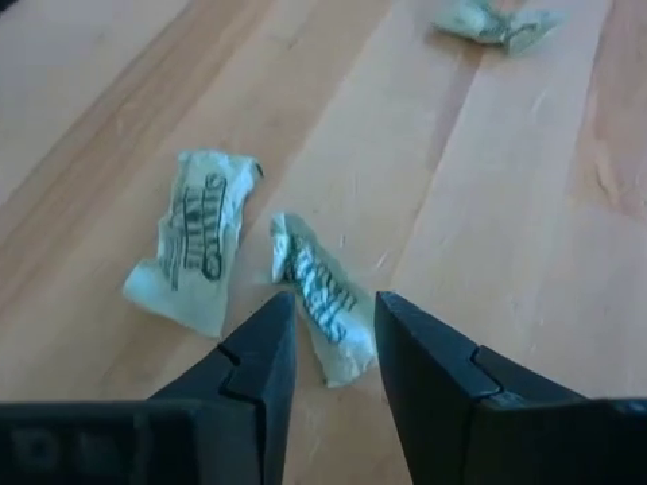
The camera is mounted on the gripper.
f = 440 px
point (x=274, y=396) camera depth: 7 cm.
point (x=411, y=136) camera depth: 16 cm.
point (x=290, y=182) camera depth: 15 cm.
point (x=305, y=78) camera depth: 17 cm.
